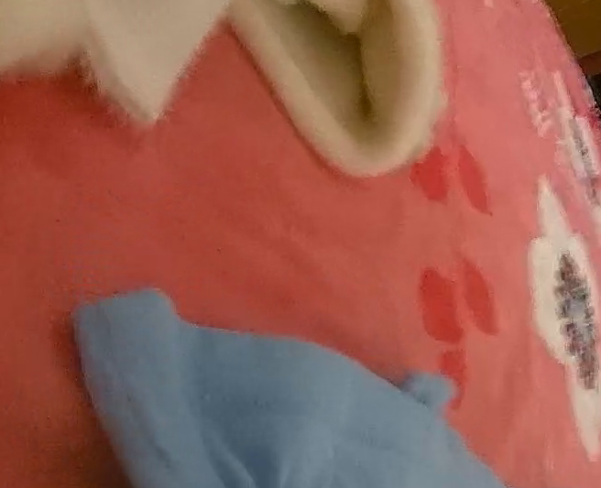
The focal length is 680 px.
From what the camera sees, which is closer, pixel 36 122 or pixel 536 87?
pixel 36 122

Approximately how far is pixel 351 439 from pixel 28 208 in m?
0.107

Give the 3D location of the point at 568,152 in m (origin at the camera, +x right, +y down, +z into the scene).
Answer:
(0.315, -0.116, 0.764)

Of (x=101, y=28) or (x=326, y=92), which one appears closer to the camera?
(x=101, y=28)

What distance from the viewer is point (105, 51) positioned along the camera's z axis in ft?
0.479

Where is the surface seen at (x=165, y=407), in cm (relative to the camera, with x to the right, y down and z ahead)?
(-2.6, 3.2, 12.9)

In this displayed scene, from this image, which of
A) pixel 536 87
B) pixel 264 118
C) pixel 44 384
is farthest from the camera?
pixel 536 87

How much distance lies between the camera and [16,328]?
0.392ft

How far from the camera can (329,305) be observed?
0.721 ft

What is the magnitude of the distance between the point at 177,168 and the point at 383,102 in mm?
102

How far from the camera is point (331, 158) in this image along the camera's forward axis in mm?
249

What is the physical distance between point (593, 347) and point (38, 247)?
57.0 cm

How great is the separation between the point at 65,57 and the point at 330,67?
126 millimetres

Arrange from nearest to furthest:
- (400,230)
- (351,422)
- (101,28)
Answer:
(101,28) → (351,422) → (400,230)

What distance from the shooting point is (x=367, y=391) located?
0.195 meters

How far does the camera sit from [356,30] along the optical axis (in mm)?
249

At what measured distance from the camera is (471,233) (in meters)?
0.386

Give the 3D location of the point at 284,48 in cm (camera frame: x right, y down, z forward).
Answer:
(-0.5, -6.9, 23.4)

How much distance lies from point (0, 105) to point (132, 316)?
53mm

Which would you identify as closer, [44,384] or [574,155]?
[44,384]

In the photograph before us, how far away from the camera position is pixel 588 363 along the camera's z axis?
557 mm

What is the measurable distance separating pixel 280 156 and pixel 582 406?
1.258 feet

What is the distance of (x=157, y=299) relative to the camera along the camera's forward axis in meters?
0.140
